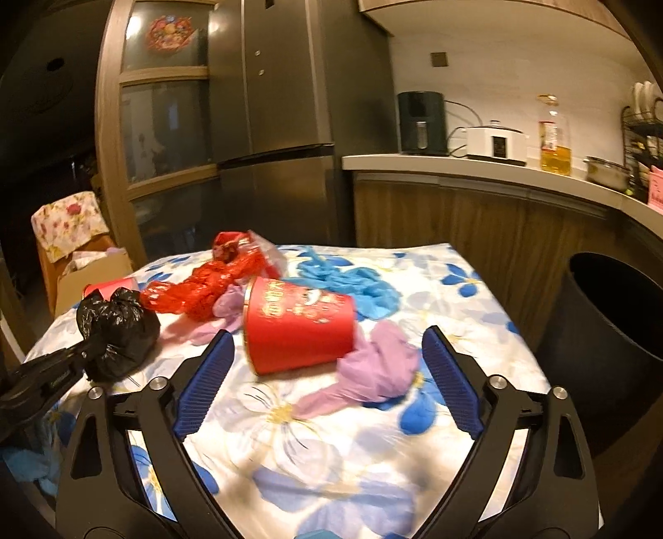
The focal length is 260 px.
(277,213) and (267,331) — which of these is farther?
(277,213)

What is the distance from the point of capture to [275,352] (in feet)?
0.58

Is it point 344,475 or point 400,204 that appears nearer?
point 344,475

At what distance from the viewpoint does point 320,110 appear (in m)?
0.72

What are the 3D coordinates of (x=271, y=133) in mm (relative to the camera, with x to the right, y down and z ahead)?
(-214, -490, 844)

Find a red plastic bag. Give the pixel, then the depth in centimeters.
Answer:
[199, 290], 24.8 centimeters

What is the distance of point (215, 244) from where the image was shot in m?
0.33

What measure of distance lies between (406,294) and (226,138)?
3.630 ft

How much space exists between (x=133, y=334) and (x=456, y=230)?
0.82 metres

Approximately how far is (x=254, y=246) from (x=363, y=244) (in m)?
0.71

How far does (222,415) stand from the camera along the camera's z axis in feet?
0.52

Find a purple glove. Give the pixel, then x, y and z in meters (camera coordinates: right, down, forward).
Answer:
[377, 369], at (0.034, 0.073, 0.162)

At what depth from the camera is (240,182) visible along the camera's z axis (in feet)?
3.50

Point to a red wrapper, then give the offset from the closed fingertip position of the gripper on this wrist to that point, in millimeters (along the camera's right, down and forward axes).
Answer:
(232,245), offset (-127, -61, 186)

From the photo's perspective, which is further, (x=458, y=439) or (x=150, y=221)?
(x=150, y=221)

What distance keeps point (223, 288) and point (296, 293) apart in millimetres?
114

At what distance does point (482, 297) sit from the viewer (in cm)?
30.0

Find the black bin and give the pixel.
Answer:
(613,332)

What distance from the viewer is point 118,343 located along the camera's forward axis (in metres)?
0.17

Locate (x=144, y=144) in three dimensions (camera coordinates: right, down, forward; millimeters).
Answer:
(-889, -574, 878)

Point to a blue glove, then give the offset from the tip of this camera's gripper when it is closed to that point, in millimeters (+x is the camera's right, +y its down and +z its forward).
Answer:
(352, 282), offset (29, -14, 172)

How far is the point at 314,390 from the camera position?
18.1cm
